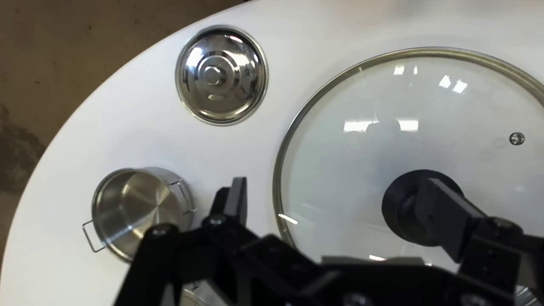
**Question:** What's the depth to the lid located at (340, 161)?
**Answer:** 289 millimeters from the camera.

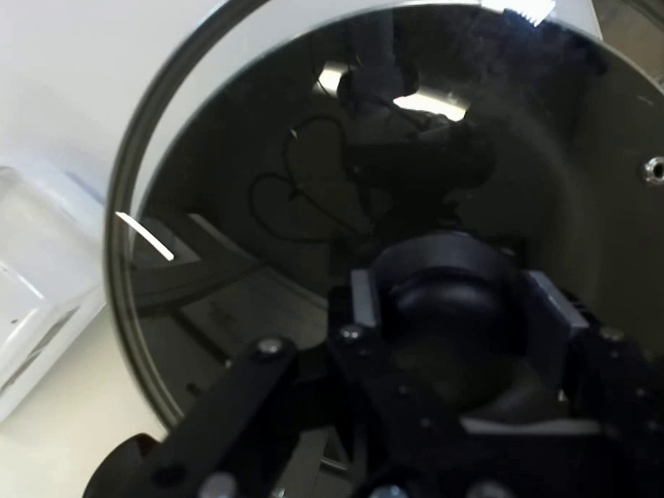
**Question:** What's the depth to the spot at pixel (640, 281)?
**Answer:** 204 millimeters from the camera.

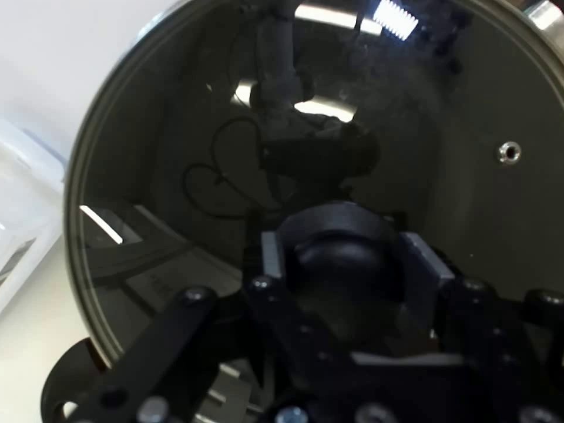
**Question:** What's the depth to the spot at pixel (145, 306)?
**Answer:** 217 millimeters from the camera.

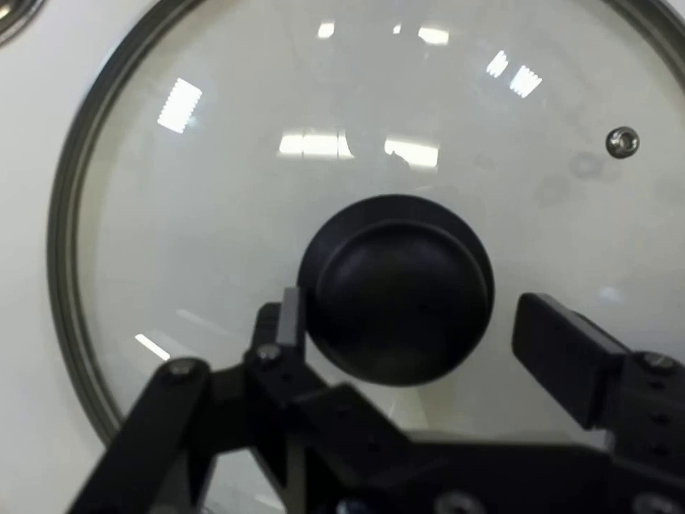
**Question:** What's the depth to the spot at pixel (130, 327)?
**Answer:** 204 millimeters from the camera.

